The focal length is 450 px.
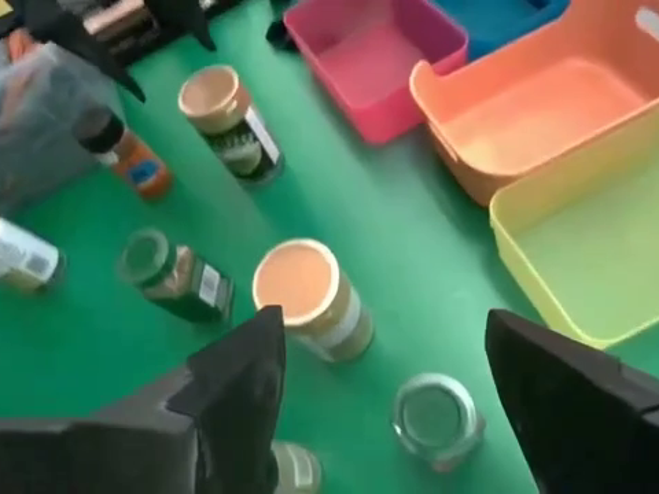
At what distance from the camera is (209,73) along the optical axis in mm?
407

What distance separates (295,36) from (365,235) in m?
0.23

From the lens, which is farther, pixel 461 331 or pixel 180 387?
pixel 461 331

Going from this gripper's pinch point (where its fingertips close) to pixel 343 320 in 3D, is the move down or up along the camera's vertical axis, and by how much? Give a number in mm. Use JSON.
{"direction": "down", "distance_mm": 29}

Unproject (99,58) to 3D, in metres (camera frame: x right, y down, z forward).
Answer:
(-0.156, -0.129, 0.311)

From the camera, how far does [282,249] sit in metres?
0.30

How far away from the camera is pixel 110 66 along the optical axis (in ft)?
1.04

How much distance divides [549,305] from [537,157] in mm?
162

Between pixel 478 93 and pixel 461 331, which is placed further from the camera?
pixel 478 93

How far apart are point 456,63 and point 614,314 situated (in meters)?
0.25

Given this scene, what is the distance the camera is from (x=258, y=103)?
21.15 inches

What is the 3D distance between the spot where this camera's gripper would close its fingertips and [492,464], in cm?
25.2

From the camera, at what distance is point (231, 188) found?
0.49 meters

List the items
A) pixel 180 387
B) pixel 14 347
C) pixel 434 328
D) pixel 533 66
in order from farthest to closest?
1. pixel 14 347
2. pixel 533 66
3. pixel 434 328
4. pixel 180 387

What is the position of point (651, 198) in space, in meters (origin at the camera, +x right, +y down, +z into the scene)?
(0.257, -0.039, 0.346)

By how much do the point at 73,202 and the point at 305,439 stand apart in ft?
1.34

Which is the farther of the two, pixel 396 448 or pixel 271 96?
pixel 271 96

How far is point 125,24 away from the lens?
0.68 meters

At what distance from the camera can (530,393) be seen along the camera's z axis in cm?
8.6

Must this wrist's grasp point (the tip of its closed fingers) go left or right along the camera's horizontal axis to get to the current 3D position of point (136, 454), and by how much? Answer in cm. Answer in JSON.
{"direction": "left", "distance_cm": 3.4}

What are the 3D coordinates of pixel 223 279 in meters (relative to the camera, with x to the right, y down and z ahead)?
(-0.095, 0.029, 0.406)

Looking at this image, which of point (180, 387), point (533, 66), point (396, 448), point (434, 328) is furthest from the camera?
point (533, 66)

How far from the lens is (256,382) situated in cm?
8.2

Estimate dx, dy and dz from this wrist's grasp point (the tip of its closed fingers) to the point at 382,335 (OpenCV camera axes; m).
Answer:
(0.029, 0.053, 0.257)

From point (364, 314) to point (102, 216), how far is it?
354mm

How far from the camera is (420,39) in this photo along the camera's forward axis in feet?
1.58

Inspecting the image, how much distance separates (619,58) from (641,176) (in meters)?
0.12
